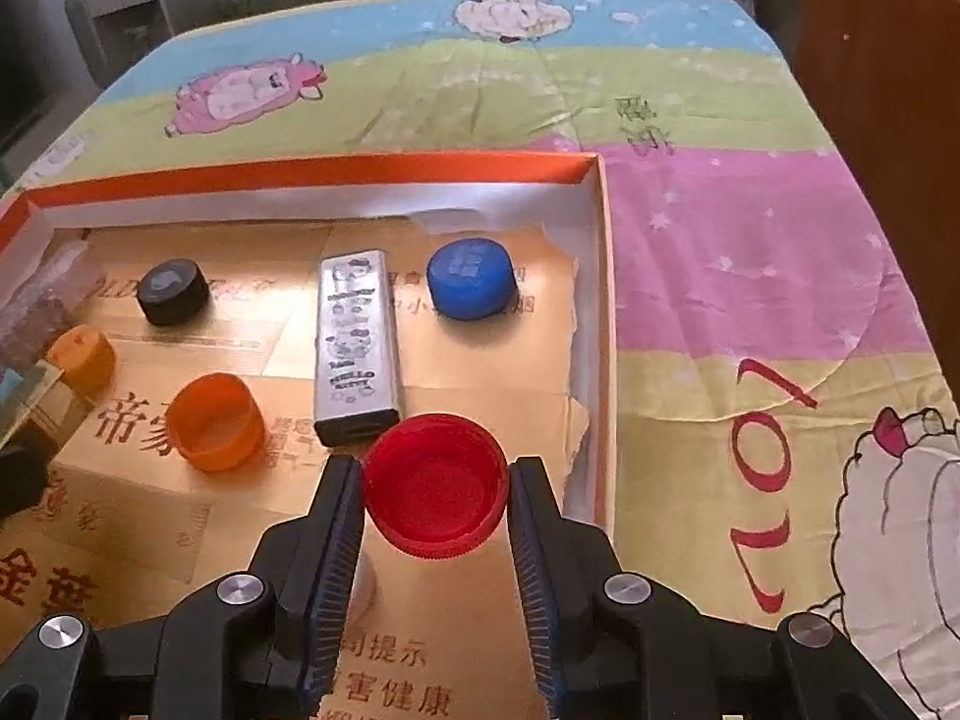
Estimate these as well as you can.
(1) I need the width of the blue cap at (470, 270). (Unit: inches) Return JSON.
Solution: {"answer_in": 1.1}
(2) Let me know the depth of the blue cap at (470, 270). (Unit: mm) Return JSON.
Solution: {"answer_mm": 203}
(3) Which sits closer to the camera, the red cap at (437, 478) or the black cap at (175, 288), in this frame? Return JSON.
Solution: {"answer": "red cap"}
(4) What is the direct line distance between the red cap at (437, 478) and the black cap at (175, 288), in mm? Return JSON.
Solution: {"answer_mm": 150}
